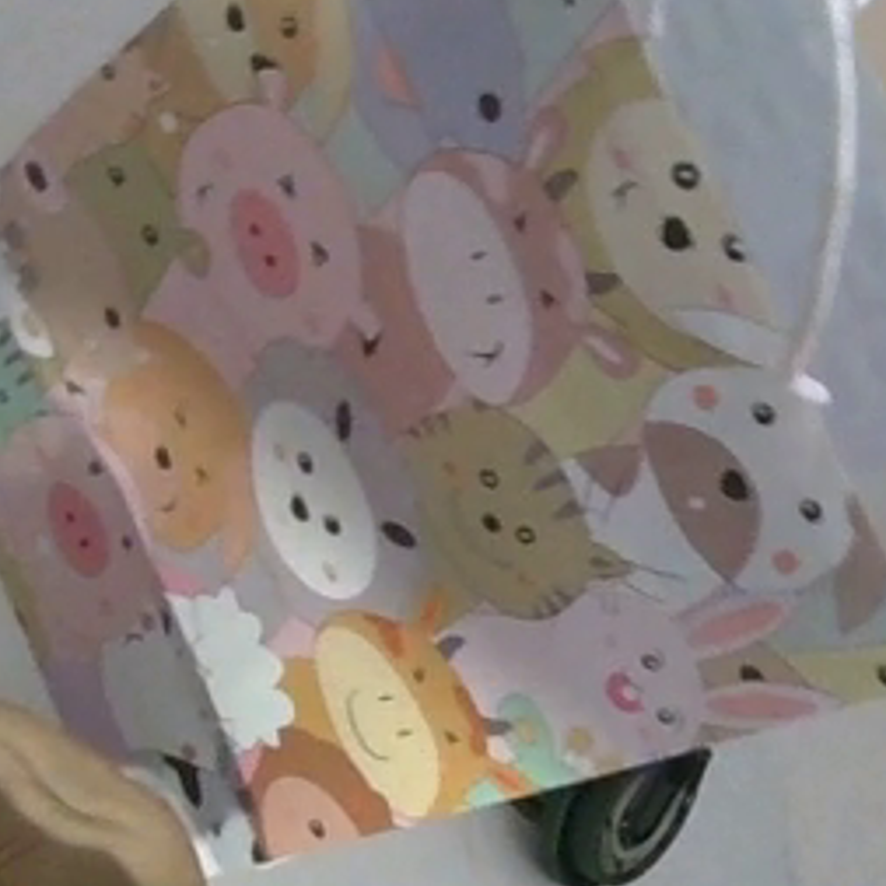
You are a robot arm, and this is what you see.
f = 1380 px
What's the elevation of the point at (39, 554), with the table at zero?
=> about 2.4 cm
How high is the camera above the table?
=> about 37.1 cm
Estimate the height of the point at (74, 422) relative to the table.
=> about 6.4 cm
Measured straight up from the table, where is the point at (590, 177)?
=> about 24.3 cm
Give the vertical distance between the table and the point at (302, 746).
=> about 9.3 cm
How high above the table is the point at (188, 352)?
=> about 11.8 cm
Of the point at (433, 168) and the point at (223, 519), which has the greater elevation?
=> the point at (433, 168)
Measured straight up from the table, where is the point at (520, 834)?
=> about 0.0 cm
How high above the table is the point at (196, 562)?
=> about 8.6 cm
